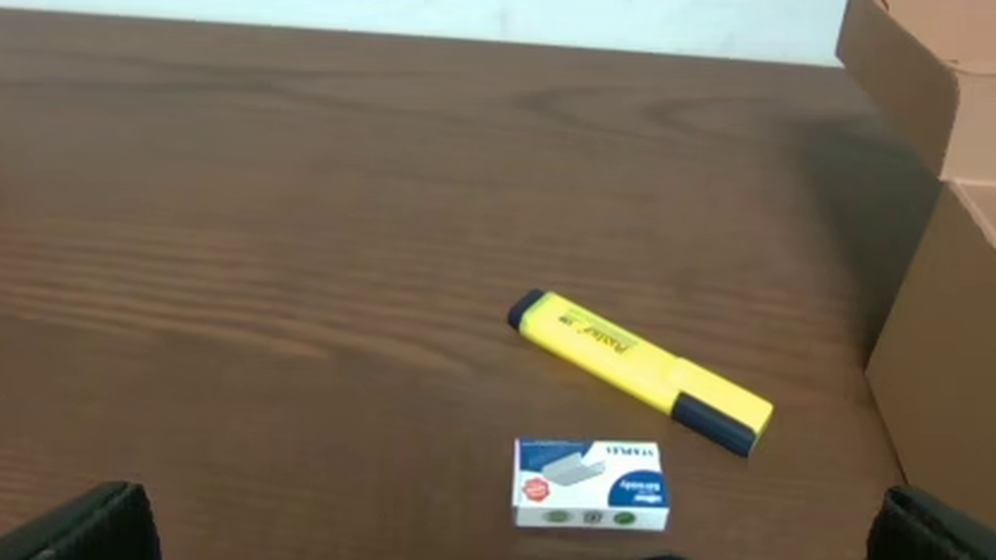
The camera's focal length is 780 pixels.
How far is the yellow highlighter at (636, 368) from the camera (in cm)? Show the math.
True size ≈ 11.4 cm
Endpoints: (515, 307), (762, 432)
Size in pixels = √((762 − 515)² + (432 − 307)²) = 277 px
Distance = focal length × true size ÷ size in pixels = 780 × 11.4 ÷ 277 = 32.1 cm
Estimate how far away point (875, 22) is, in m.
0.346
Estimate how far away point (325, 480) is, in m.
0.285
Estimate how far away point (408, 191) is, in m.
0.438
